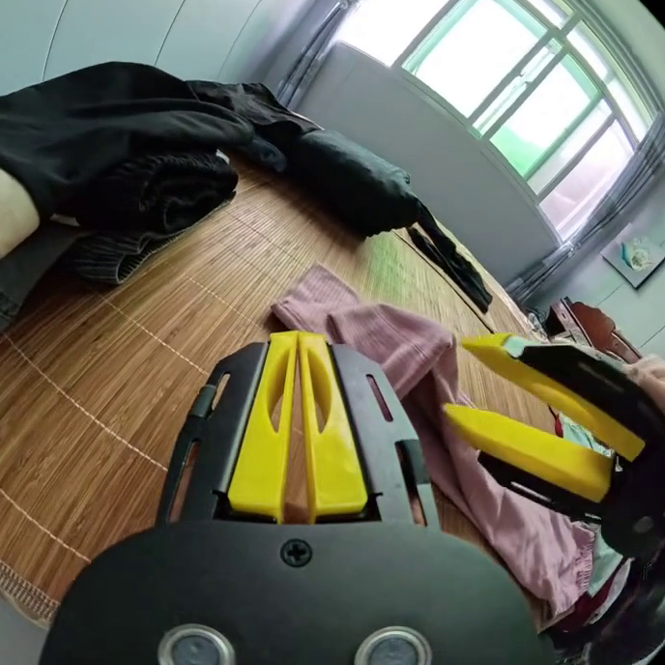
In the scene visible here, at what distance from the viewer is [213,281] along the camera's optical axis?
1.022 ft

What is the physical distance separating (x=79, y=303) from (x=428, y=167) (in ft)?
8.411

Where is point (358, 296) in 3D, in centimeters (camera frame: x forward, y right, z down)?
(45.3, 4.3, -6.0)

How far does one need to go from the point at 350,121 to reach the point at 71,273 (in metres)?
2.470

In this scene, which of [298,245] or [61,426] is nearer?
[61,426]

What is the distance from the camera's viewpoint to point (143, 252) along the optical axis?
0.807ft

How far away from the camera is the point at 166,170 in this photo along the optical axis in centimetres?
17.3

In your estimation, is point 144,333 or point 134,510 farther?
point 144,333

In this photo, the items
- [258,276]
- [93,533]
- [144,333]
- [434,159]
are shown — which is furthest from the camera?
[434,159]

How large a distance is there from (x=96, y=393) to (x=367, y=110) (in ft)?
8.532

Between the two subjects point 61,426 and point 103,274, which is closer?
point 61,426

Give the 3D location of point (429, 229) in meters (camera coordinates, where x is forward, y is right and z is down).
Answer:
(1.079, 0.417, -0.431)

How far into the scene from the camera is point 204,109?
275mm

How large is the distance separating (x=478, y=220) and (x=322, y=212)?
224.8 centimetres

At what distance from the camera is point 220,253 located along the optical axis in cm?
34.8

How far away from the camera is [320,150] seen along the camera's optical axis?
55.3cm

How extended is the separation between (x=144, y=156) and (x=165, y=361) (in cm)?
18.9

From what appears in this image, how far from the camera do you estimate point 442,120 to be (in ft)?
5.943

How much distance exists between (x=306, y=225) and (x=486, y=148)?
237.8cm

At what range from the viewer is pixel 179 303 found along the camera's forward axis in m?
0.265

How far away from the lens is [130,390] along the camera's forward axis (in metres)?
0.187

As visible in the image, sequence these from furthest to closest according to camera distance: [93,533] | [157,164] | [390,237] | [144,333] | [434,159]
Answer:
1. [434,159]
2. [390,237]
3. [144,333]
4. [157,164]
5. [93,533]

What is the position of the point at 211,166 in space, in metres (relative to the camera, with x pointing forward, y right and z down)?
(0.238, -0.122, -0.177)
